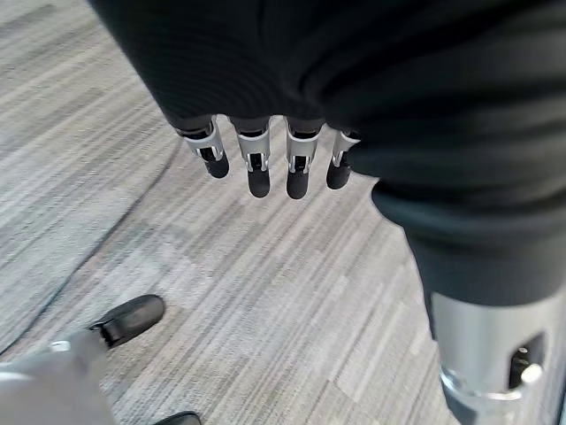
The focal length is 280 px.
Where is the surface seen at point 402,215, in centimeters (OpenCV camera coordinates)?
(2.8, -0.3, 6.7)

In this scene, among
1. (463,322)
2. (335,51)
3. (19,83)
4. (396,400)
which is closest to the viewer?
(335,51)

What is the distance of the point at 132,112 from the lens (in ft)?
1.99

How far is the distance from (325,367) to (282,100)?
0.73 meters

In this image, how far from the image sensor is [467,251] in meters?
0.06

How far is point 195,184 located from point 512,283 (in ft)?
2.08

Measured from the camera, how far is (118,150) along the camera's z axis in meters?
0.58

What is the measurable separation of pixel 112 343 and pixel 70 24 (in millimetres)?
668

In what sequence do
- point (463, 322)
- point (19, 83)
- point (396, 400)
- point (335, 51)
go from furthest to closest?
point (396, 400) → point (19, 83) → point (463, 322) → point (335, 51)

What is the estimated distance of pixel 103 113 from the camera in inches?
22.96

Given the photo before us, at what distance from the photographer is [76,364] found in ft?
1.18

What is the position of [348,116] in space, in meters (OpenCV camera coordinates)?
(0.014, -0.025, 0.062)

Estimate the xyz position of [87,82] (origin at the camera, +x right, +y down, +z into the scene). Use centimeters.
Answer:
(-41.9, -30.5, 58.1)

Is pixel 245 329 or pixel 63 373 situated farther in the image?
pixel 245 329

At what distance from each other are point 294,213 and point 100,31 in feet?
1.95

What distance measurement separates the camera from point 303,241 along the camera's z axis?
72.3 centimetres

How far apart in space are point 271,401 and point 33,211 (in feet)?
1.99

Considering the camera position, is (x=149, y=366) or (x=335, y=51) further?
(x=149, y=366)

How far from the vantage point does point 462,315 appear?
0.238ft

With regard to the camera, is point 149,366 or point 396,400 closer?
point 149,366

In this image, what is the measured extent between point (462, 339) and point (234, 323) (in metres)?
0.59

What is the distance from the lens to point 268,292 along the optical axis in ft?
2.15

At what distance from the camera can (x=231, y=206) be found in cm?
65.4
